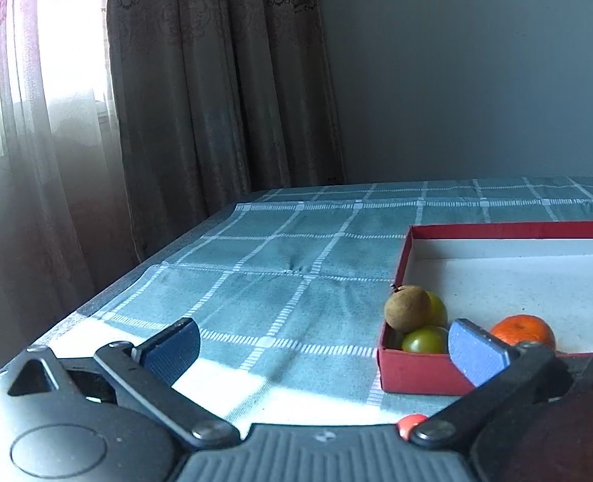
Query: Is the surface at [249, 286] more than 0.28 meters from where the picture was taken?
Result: Yes
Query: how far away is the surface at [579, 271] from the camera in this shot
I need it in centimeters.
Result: 27.4 centimeters
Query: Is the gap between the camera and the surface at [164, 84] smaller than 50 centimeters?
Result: No
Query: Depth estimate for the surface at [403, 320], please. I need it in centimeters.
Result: 20.8 centimeters
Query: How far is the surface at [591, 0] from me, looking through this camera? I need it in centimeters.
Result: 70.6 centimeters
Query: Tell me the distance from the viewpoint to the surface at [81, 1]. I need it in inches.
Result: 23.9 inches
